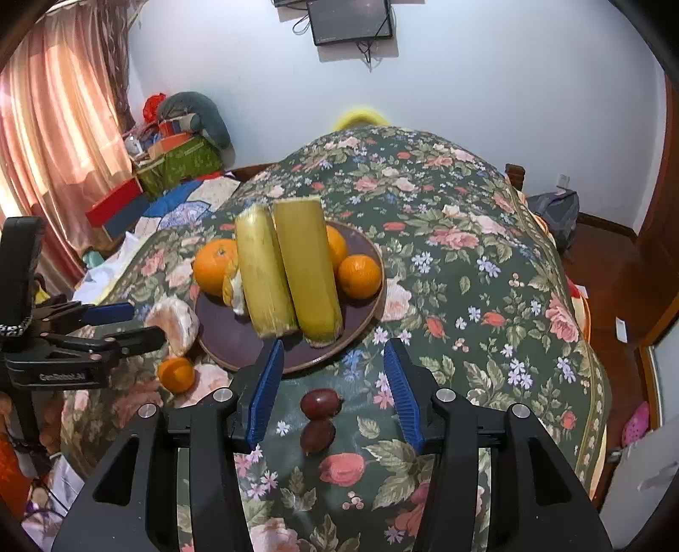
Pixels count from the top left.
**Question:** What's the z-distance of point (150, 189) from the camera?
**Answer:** Its depth is about 133.4 cm.

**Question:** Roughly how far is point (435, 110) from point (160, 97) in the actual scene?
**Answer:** Straight line: 183.4 cm.

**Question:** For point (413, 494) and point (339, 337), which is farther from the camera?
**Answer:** Point (339, 337) is further.

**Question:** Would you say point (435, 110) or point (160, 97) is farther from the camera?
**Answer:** point (160, 97)

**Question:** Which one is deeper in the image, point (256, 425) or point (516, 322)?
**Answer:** Point (516, 322) is the farther one.

